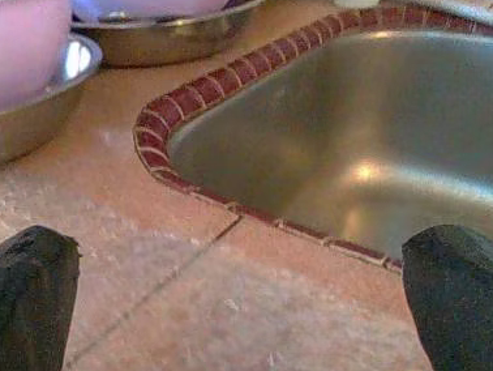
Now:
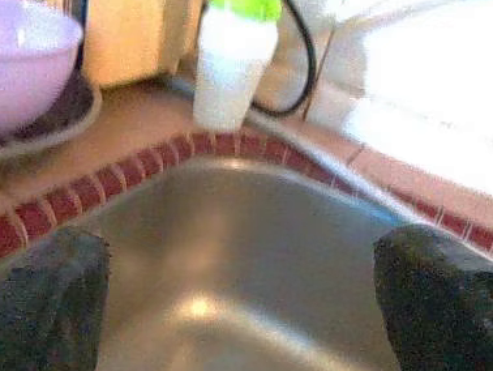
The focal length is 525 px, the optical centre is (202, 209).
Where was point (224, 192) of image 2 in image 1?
[375, 58]
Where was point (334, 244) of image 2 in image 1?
[485, 83]
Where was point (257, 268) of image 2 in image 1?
[414, 124]
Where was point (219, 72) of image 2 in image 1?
out of view
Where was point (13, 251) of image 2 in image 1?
[233, 92]
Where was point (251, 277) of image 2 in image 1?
[409, 134]
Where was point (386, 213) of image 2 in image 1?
out of view
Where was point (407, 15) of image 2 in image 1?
out of view
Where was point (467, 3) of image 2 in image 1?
out of view
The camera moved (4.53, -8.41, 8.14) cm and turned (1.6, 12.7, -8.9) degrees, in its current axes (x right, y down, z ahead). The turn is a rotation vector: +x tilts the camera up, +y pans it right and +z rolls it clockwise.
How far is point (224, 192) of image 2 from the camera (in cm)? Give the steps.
In image 1: (375, 58)
Lens distortion: small
Corrected for the turn = (375, 58) rotated by (-1.6, -12.7, 8.9) degrees = (271, 99)
Disparity in y = 99 - 192 = -93 px
Pixels from centre = 99 - 209 = -110 px
Depth = (focal length * move down - pixels from centre * move ahead) / disparity = (525 * (-8.41) - (-110) * 8.14) / (-93) = (-4415.25 - (-895.4)) / (-93) = -3519.85 / (-93) = 37.8 cm
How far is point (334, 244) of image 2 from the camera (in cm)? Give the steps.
In image 1: (485, 83)
Lens distortion: small
Corrected for the turn = (485, 83) rotated by (-1.6, -12.7, 8.9) degrees = (361, 141)
Disparity in y = 141 - 244 = -103 px
Pixels from centre = 141 - 209 = -68 px
Depth = (focal length * move down - pixels from centre * move ahead) / disparity = (525 * (-8.41) - (-68) * 8.14) / (-103) = (-4415.25 - (-553.52)) / (-103) = -3861.73 / (-103) = 37.5 cm
